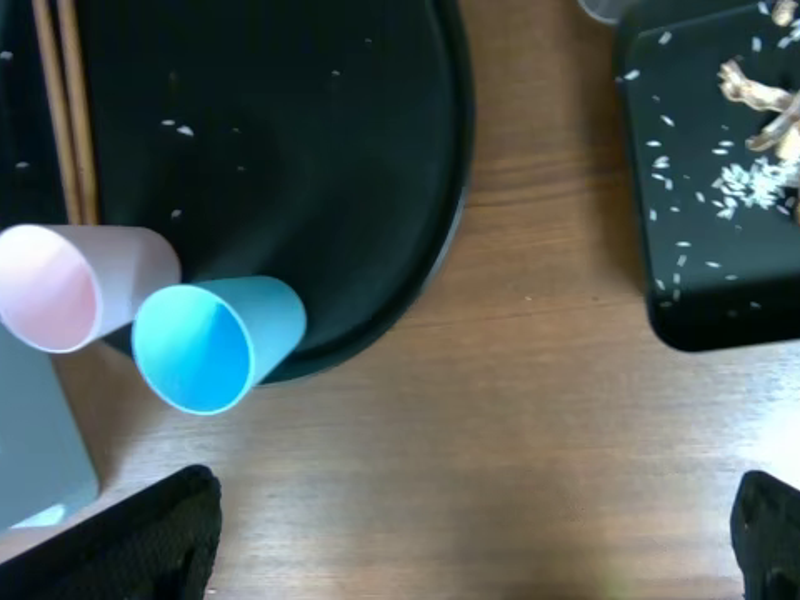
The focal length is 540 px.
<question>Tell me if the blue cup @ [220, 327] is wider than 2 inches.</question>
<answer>Yep.</answer>
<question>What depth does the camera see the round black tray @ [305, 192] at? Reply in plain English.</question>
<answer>Depth: 14.1 inches.</answer>
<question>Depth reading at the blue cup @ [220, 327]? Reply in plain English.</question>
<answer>14.2 inches.</answer>
